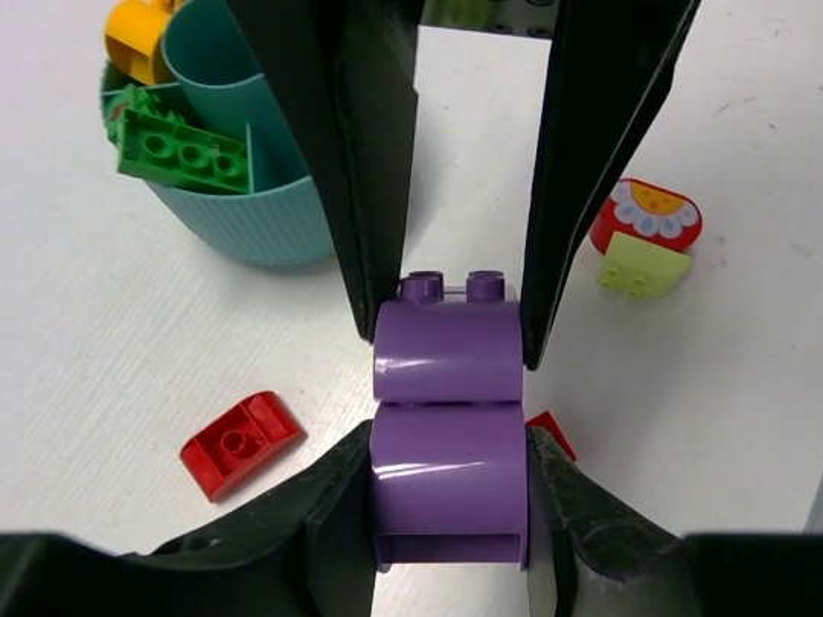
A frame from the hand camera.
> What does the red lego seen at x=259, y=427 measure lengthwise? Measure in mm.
60 millimeters
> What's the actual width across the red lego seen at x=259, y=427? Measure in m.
0.035 meters
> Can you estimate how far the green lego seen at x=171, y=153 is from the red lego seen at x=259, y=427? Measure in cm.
14.5 centimeters
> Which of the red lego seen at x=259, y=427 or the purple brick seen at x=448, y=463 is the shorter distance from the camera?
the purple brick
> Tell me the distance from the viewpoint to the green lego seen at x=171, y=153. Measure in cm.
28.5 centimeters
